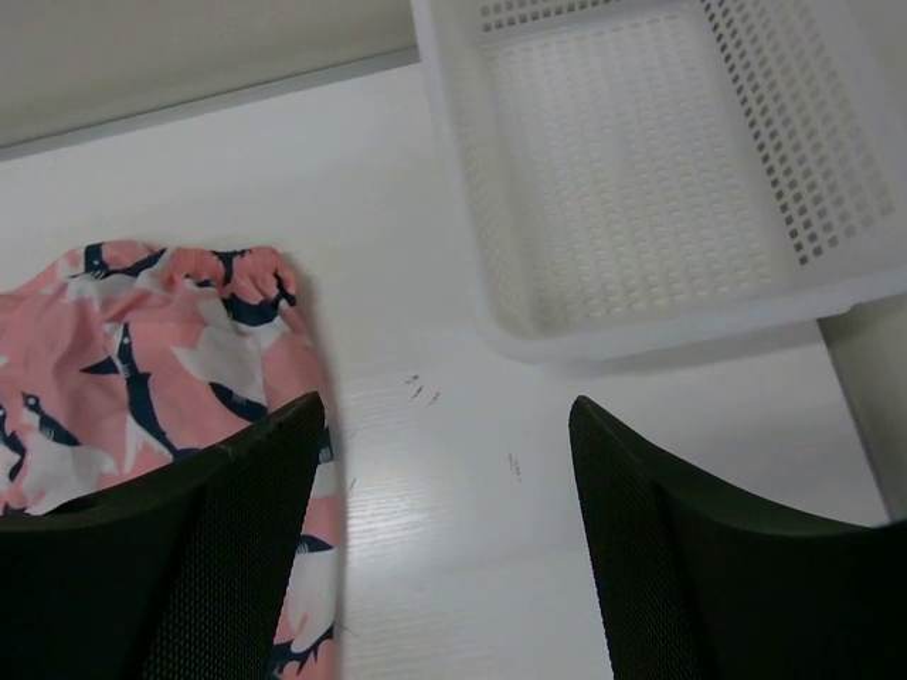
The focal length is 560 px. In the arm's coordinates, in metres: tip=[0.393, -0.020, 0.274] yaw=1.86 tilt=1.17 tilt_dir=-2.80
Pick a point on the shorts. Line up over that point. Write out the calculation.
Shorts: at (143, 354)
Going straight down, the gripper lands at: (509, 470)
Error right in the picture ~ -0.253 m
Error up in the picture ~ 0.076 m
Picture right, in the arm's axes = (cos(yaw), sin(yaw)) = (cos(1.86), sin(1.86)) = (-0.285, 0.958)
Picture up, in the arm's axes = (-sin(yaw), cos(yaw)) = (-0.958, -0.285)
Move = error right * picture right + error up * picture up = -0.253 * (-0.285, 0.958) + 0.076 * (-0.958, -0.285) = (-0.001, -0.264) m
Target = tip + move = (0.393, -0.020) + (-0.001, -0.264) = (0.392, -0.284) m
Distance to move = sqrt((-0.001)**2 + (-0.264)**2) = 0.264 m
Lined up before the move (within 0.02 m)? 0.264 >= 0.02, so no
